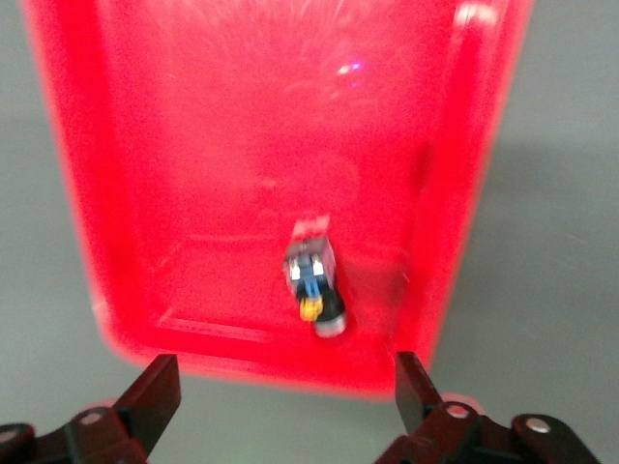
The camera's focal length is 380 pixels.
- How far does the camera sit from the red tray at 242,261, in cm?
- Approximately 29.0 centimetres.
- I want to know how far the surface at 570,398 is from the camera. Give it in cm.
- Approximately 31.7 centimetres.
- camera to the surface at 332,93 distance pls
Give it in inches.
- Approximately 9.0 inches.
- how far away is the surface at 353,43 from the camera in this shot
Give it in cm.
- Approximately 21.5 centimetres.
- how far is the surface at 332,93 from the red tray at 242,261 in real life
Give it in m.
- Approximately 0.140 metres.
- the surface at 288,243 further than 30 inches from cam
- No.
